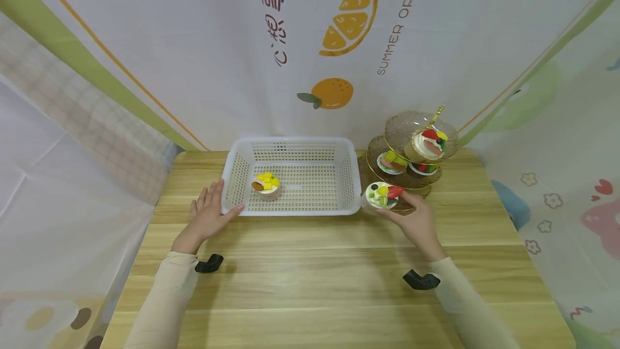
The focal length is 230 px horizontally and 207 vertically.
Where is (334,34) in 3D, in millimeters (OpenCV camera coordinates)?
(34, -262, 384)

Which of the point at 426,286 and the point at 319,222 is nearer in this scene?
the point at 426,286

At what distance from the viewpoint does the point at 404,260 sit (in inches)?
23.09

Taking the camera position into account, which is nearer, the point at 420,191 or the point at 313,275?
the point at 313,275

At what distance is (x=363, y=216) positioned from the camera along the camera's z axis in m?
0.629

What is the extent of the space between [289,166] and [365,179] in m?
0.241

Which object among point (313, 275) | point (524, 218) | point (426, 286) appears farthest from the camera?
point (524, 218)

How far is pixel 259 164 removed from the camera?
722 millimetres

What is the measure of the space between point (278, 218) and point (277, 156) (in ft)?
0.707

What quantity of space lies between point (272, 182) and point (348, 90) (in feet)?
1.031

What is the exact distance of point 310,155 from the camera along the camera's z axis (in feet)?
2.328

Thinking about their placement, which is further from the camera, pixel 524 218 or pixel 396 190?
pixel 524 218

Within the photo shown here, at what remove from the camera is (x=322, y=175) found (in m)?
0.706

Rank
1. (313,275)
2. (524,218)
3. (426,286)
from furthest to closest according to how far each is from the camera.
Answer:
(524,218)
(313,275)
(426,286)

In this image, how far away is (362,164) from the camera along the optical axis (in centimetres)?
71.4

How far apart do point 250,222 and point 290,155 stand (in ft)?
0.818

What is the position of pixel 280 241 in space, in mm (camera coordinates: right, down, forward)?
(-88, 192, 587)

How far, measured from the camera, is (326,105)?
1.809ft

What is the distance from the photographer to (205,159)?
0.739 metres

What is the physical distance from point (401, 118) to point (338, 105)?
151mm

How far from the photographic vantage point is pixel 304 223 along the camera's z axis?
62.0 cm

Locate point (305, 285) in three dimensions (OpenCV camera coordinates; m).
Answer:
(-0.021, 0.289, 0.536)

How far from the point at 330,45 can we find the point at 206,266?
52.1cm
